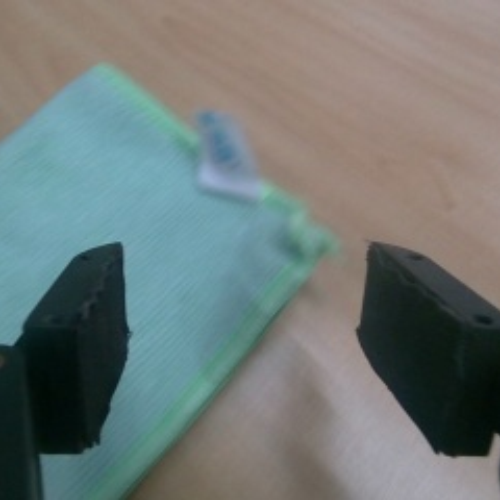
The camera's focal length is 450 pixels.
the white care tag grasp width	2.0 centimeters.
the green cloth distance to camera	17.7 centimeters.
